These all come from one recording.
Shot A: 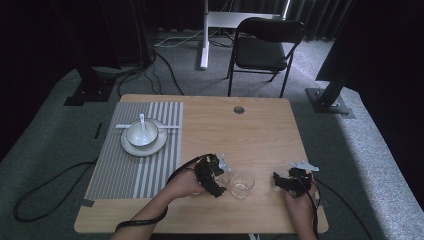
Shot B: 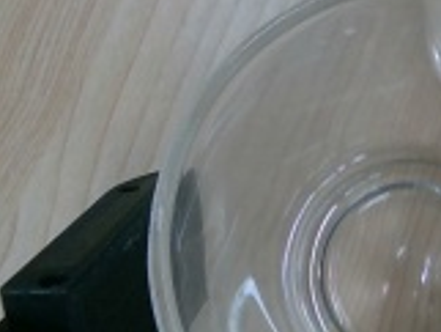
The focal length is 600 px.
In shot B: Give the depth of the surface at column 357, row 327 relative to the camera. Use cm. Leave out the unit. 15
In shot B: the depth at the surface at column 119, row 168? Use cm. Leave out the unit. 18
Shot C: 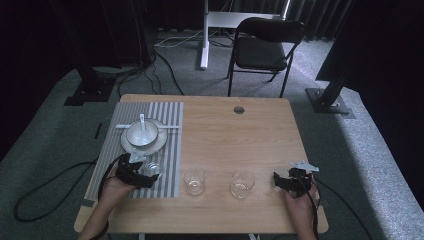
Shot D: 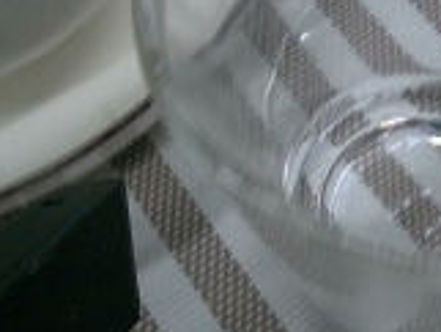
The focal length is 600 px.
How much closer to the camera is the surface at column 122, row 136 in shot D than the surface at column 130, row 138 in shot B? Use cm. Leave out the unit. 3
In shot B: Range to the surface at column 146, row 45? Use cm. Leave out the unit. 19
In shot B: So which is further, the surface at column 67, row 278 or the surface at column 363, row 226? surface at column 363, row 226
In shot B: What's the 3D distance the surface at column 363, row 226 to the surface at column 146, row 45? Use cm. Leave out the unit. 8
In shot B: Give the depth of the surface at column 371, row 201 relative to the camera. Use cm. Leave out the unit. 16
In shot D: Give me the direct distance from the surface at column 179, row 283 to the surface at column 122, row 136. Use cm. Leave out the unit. 4
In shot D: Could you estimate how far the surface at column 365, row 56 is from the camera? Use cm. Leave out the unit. 16
